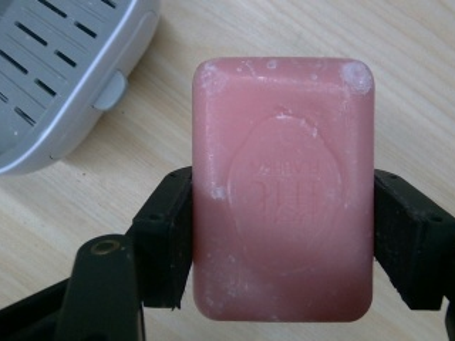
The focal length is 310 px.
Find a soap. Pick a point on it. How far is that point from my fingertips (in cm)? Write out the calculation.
Where the fingertips would meet: pixel (277, 188), depth ≈ 11.2 cm
Soap: pixel (283, 110), depth ≈ 8.2 cm
Forward = object depth - fingertip depth = 8.2 - 11.2 = -3.0 cm
Right of the fingertips ≈ -0.1 cm
Down from the fingertips ≈ -2.3 cm
Straight-line distance = √(forward² + right² + down²) = √((-3.0)² + (-0.1)² + (-2.3)²) = 3.8 cm
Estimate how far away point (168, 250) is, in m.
0.070
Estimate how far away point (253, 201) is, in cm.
8.4
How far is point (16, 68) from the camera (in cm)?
14.7
